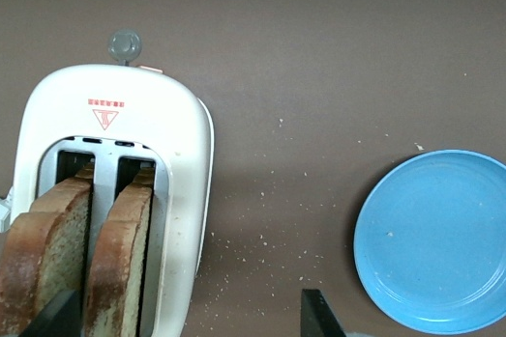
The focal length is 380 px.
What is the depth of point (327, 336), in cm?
11.4
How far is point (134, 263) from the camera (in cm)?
20.9
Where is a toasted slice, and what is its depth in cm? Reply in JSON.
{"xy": [116, 272], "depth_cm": 18.0}
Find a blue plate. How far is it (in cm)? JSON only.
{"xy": [438, 236], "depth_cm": 40.9}
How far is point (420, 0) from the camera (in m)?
0.401
